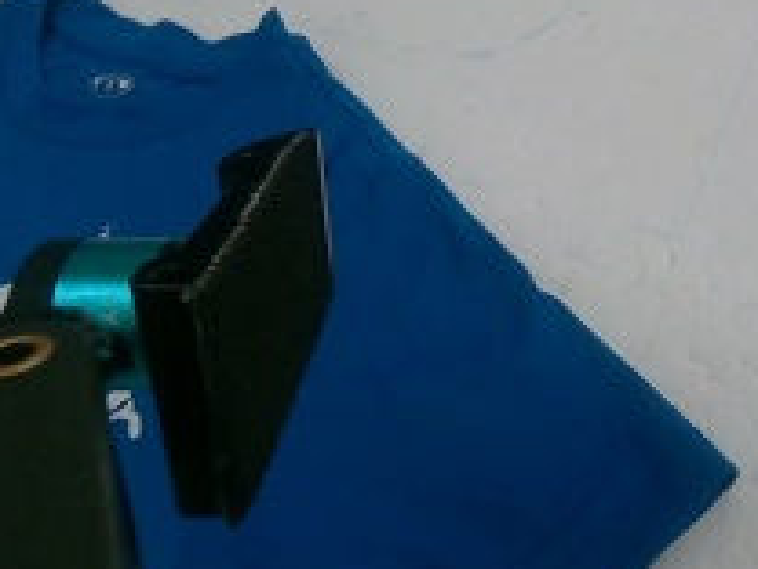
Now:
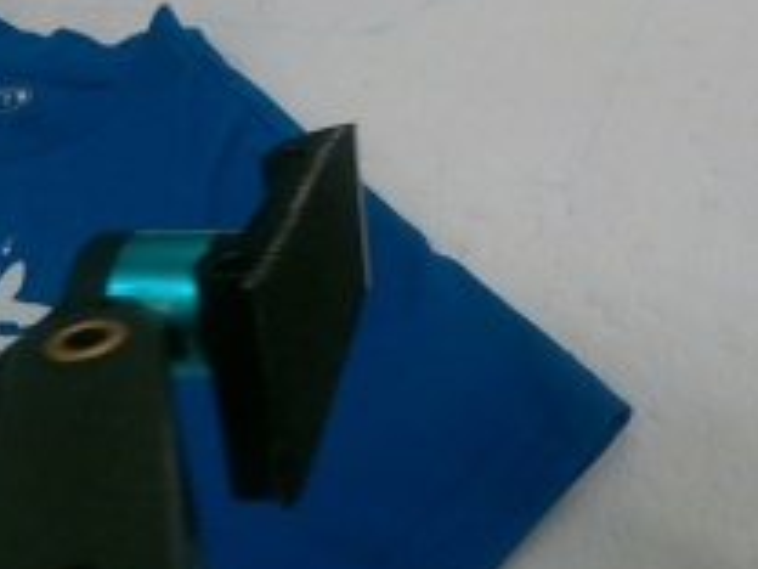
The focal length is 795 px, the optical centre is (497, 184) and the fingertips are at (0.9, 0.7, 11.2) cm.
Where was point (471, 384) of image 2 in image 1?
[574, 428]
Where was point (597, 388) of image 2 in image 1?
[704, 446]
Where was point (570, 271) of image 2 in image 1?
[673, 323]
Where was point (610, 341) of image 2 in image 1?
[712, 399]
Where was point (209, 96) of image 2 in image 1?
[313, 105]
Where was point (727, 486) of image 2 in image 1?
out of view
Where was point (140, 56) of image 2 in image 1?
[244, 57]
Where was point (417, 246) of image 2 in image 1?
[520, 280]
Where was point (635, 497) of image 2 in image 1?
[736, 561]
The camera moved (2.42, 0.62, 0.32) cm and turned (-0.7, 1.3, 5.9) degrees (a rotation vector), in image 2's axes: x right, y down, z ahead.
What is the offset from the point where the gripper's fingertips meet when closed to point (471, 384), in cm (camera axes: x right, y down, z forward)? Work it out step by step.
In image 1: (574, 428)
Lens distortion: small
Corrected for the turn = (574, 428) rotated by (0.7, -1.3, -5.9) degrees = (580, 409)
Disparity in x = 580 - 471 = 109 px
Pixels from centre = 580 - 497 = 83 px
Depth = (focal length × move right - pixels from centre × move ahead) / disparity = (795 × 2.42 - 83 × 0.32) / 109 = (1923.9 - 26.56) / 109 = 1897.34 / 109 = 17.4 cm
Right of the camera = (x - centre x) × depth / focal length = (471 - 497) × 17.4 / 795 = -0.6 cm
Down from the camera = (y - centre y) × depth / focal length = (384 - 184) × 17.4 / 795 = 4.4 cm
From the fingertips = (right, down, depth) - fingertips = (-0.6, 4.4, 17.4) - (0.9, 0.7, 11.2) = (-1.5, 3.7, 6.2) cm
Between the fingers? no
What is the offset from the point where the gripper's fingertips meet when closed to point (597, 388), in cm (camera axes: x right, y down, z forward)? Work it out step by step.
In image 1: (704, 446)
Lens distortion: small
Corrected for the turn = (704, 446) rotated by (0.7, -1.3, -5.9) degrees = (709, 412)
Disparity in x = 709 - 597 = 112 px
Pixels from centre = 709 - 497 = 212 px
Depth = (focal length × move right - pixels from centre × move ahead) / disparity = (795 × 2.42 - 212 × 0.32) / 112 = (1923.9 - 67.84) / 112 = 1856.06 / 112 = 16.6 cm
Right of the camera = (x - centre x) × depth / focal length = (597 - 497) × 16.6 / 795 = 2.1 cm
Down from the camera = (y - centre y) × depth / focal length = (388 - 184) × 16.6 / 795 = 4.3 cm
From the fingertips = (right, down, depth) - fingertips = (2.1, 4.3, 16.6) - (0.9, 0.7, 11.2) = (1.2, 3.6, 5.4) cm
Between the fingers? no
